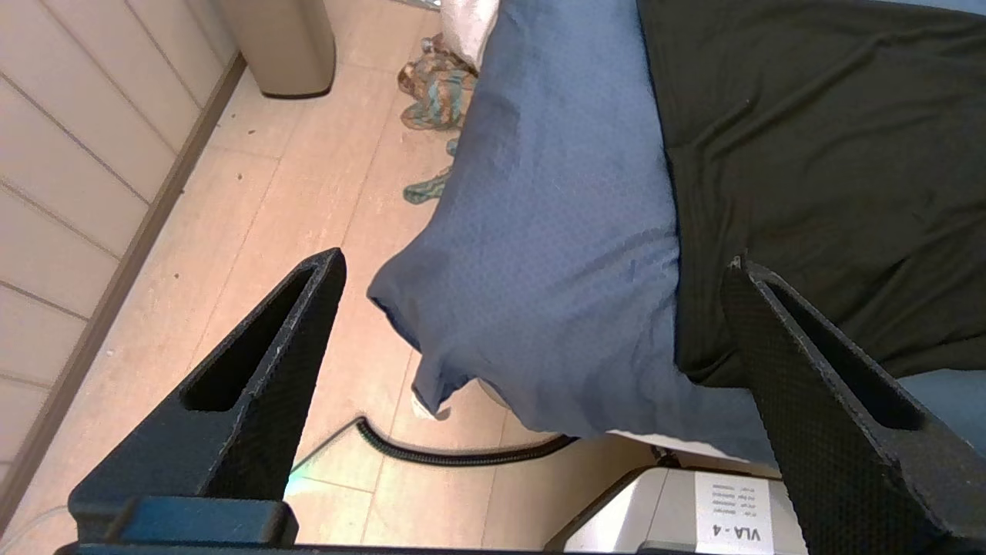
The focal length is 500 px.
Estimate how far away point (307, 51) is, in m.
1.234
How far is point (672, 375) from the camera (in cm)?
46.7
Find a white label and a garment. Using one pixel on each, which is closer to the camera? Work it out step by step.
White label: at (734, 530), depth ≈ 63.3 cm
Garment: at (819, 91), depth ≈ 49.4 cm
Compare the depths: 49.4 < 63.3
Closer: garment
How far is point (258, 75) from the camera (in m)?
1.297
